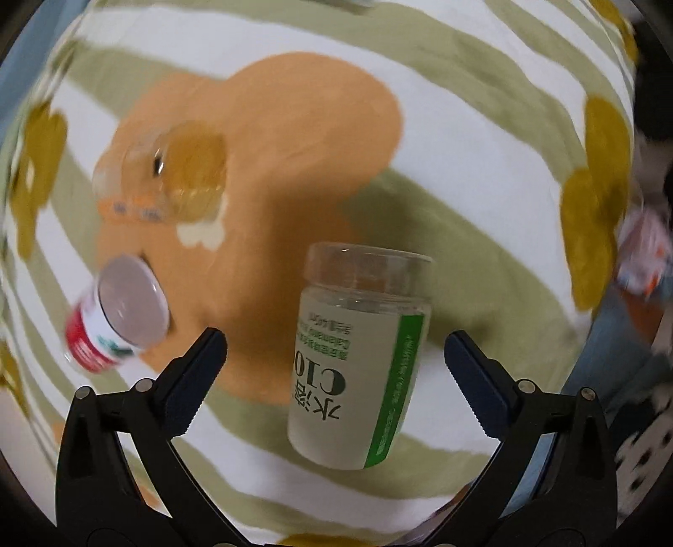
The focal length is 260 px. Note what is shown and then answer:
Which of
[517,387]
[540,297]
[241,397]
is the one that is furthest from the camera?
[241,397]

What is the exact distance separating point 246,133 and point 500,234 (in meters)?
0.17

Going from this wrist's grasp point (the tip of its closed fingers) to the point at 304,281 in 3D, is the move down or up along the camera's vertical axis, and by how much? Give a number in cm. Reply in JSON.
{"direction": "up", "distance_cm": 2.2}

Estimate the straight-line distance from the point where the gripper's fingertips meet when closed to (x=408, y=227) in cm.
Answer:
6.7

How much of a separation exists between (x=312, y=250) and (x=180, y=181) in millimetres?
86

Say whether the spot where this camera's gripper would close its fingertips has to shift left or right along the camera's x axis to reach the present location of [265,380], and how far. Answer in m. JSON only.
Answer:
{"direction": "left", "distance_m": 0.047}

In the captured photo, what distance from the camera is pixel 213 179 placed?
0.487ft

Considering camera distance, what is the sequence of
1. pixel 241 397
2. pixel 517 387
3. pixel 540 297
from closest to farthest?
pixel 517 387, pixel 540 297, pixel 241 397

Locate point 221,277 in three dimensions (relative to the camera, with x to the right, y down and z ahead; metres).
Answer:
(-0.073, 0.012, 0.154)

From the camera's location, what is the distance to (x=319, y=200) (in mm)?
145

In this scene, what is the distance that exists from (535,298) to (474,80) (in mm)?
153

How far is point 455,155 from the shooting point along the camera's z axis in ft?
0.44

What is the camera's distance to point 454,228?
0.449 ft

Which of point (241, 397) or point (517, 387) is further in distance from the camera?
point (241, 397)

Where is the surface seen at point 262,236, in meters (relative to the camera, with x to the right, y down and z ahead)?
(-0.044, -0.014, 0.150)

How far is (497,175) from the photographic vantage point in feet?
0.43

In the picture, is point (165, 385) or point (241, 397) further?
point (241, 397)

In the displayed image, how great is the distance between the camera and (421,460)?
148 mm

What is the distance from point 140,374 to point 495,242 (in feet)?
0.97

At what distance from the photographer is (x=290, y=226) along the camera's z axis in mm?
147

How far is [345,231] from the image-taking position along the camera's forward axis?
0.14 meters

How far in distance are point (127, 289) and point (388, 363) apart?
18.1cm

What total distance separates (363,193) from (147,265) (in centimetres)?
16.6

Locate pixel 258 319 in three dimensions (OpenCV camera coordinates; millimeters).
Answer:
(-48, 37, 152)

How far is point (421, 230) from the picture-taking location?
140 millimetres

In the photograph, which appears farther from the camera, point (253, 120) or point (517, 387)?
point (253, 120)

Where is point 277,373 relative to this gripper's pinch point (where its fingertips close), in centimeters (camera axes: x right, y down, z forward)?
(-3.8, 3.8, 2.2)
